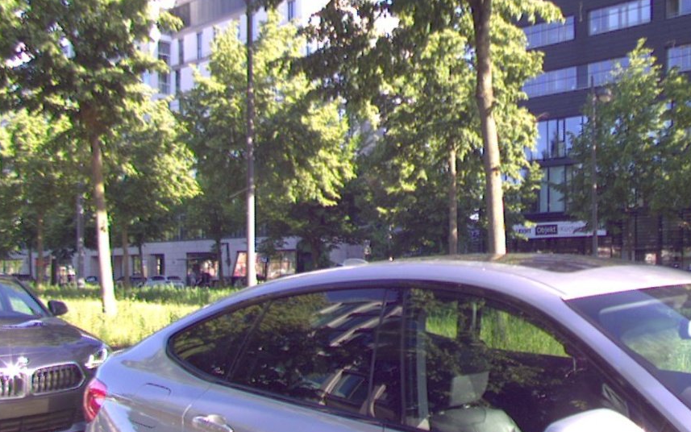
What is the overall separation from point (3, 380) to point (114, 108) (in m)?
11.4

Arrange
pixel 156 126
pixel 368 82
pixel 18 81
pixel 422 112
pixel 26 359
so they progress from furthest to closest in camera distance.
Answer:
pixel 156 126
pixel 422 112
pixel 18 81
pixel 368 82
pixel 26 359

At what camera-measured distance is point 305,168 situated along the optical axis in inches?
1238

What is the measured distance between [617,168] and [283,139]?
12792 mm

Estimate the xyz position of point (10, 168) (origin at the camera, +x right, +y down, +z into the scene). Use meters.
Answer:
(-18.93, -2.61, 48.34)

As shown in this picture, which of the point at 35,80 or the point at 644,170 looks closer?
the point at 35,80

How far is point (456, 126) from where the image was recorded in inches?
935

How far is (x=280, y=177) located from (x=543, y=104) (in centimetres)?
2643

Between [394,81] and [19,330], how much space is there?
614cm

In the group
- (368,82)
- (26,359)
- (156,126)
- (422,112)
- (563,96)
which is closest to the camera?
(26,359)

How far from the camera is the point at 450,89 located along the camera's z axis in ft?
77.4

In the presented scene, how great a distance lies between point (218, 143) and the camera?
30.7 metres

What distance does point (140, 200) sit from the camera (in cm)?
3827

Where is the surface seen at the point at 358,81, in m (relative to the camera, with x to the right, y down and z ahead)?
(0.21, -1.86, 11.68)

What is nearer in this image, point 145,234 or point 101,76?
point 101,76

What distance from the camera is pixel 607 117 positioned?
32519 millimetres

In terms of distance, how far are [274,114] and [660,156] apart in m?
16.2

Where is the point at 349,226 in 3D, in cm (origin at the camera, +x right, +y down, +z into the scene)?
(35, 59, 4699)

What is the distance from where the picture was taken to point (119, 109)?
16.7 meters

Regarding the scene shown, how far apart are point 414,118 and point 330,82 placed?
1392 centimetres

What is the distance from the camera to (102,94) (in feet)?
52.7

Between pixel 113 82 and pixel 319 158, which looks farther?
pixel 319 158

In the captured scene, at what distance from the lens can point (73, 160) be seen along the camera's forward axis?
38.1 metres
